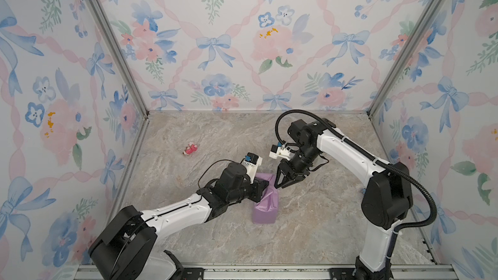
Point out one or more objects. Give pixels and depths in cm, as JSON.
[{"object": "red pink toy figure", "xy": [190, 148], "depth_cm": 106.2}]
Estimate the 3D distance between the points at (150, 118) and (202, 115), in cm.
27.4
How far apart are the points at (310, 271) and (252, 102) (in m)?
0.80
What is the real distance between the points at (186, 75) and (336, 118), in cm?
78.5
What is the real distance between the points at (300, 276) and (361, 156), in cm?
48.4
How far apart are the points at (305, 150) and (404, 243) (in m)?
0.51
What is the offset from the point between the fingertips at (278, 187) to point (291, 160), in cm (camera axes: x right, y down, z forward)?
3.4, -9.6, -4.3
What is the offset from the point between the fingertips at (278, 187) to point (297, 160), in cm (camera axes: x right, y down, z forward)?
4.9, -9.8, -7.1
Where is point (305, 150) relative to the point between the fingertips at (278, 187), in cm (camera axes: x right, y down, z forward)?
6.9, -12.9, -8.4
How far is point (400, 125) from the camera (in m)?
1.07
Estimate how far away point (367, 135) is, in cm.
115.8
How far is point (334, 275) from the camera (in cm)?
76.6
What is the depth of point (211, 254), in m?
0.81
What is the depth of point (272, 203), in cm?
77.8
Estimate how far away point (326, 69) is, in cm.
109.4
